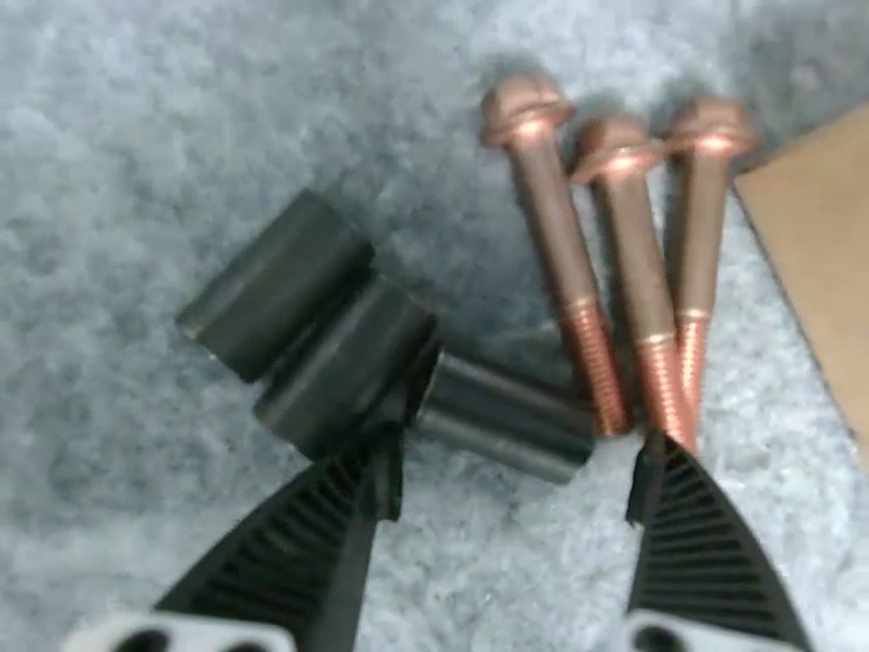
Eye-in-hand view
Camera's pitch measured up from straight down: 11°
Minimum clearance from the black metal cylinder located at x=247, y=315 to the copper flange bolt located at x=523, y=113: 0.032 metres
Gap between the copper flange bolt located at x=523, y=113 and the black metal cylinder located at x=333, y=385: 0.027 metres
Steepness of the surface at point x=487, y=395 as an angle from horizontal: 5°
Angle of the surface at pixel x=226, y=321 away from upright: 82°
